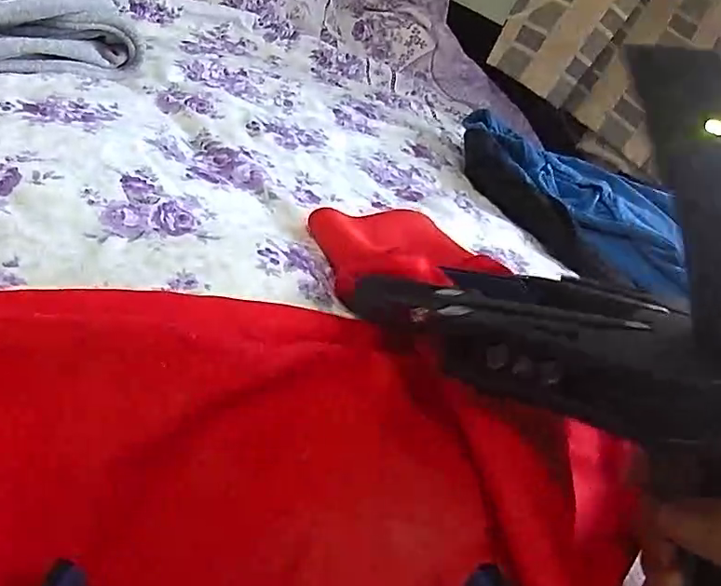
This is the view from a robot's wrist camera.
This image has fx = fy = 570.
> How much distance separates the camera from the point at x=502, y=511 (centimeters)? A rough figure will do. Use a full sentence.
The depth of the point at x=502, y=511 is 15 centimeters.
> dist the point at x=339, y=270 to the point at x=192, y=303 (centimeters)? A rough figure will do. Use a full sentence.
The real-world distance between the point at x=339, y=270 and the point at x=192, y=303 is approximately 8 centimeters.
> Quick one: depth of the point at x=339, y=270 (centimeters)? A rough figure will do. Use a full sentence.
Measured from the camera, the point at x=339, y=270 is 24 centimeters away.
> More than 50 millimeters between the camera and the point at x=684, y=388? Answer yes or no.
yes
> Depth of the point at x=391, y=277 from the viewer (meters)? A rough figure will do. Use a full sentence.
In this image, the depth of the point at x=391, y=277 is roughly 0.21 meters.
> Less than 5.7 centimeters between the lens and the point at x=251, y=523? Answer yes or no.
no
